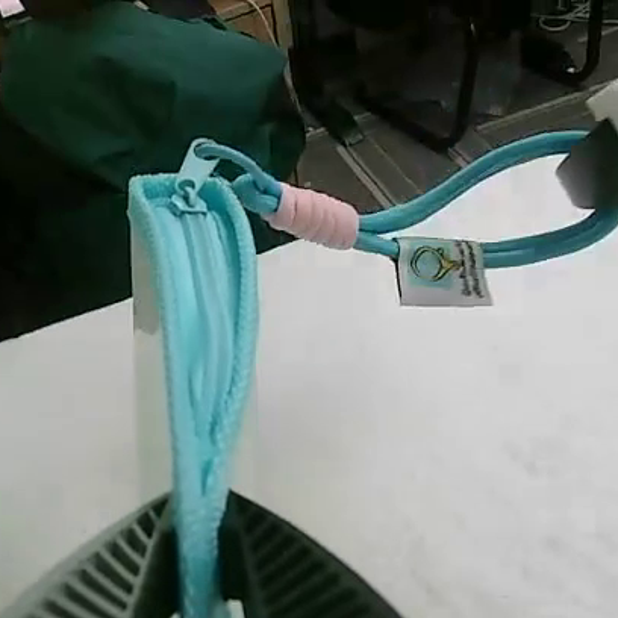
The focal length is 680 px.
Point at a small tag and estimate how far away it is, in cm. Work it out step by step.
Location: (443, 271)
Edges: (397, 271), (483, 271)
Span in pixels = 483 - 397 = 86 px
Real span: about 3.1 cm
Distance = focal length * real span / span in pixels = 680 * 3.1 / 86 = 24.5 cm
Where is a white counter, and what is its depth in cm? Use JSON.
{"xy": [535, 502], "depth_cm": 37.6}
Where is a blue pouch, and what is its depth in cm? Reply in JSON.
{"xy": [203, 335], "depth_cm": 14.1}
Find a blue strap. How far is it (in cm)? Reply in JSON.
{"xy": [505, 205], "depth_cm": 53.3}
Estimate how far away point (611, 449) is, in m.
0.389
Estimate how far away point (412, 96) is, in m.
1.895
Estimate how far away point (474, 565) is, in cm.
36.0
